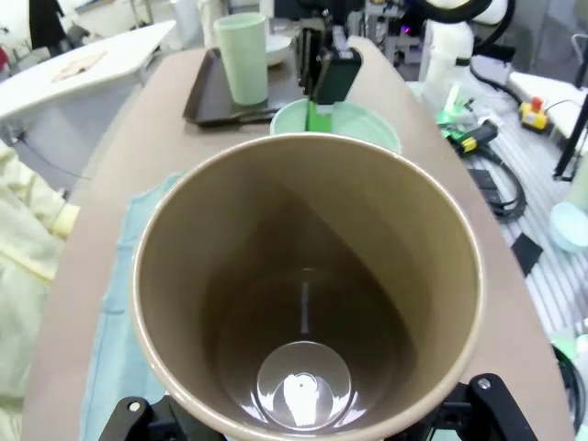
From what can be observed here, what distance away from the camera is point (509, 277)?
33.6cm

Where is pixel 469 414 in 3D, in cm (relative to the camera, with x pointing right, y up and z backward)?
(5.6, -6.0, -8.3)

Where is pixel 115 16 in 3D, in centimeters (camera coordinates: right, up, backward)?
(-223.1, 262.0, -316.4)

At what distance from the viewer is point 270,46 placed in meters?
0.710

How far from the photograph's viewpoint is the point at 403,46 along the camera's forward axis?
278.2cm

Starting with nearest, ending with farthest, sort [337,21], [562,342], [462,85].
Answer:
[337,21]
[562,342]
[462,85]

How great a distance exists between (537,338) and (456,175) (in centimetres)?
26.1

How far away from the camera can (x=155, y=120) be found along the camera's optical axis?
58.7 cm

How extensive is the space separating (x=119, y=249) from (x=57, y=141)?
2598 mm

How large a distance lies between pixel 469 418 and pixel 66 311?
413mm

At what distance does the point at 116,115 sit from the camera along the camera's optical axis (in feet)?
7.633

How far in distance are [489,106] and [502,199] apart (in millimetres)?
380

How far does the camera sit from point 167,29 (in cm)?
115.0

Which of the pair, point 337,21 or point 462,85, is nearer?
point 337,21

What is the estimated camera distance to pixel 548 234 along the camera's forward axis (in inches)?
21.32

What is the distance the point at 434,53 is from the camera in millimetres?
735

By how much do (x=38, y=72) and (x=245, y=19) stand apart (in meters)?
1.337

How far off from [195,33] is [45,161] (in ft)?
8.596

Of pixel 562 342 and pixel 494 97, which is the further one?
pixel 494 97

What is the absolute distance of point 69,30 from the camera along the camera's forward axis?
8.792ft

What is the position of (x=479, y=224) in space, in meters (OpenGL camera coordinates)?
(0.243, 0.001, -0.388)

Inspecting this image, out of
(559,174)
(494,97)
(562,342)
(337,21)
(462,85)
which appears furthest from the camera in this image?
(494,97)

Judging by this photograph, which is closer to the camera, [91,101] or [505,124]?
[505,124]
